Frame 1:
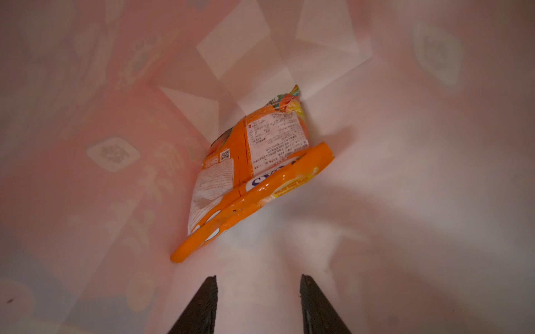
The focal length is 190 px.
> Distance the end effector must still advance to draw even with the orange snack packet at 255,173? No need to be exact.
9 centimetres
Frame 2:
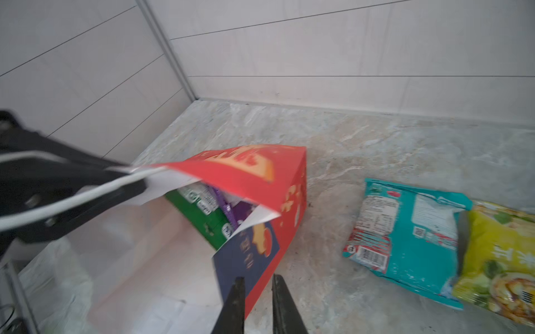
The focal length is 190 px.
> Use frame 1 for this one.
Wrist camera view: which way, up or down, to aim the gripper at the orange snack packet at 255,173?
Up
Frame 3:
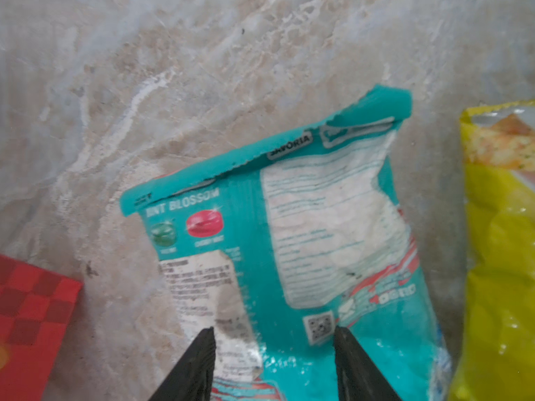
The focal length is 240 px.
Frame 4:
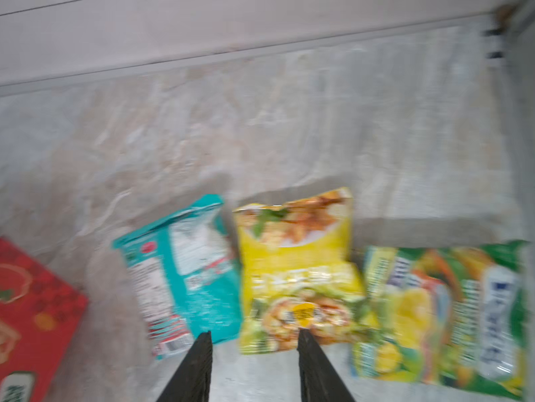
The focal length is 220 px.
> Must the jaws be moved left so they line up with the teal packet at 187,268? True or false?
True
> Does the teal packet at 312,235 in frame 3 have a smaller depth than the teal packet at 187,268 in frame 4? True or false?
True
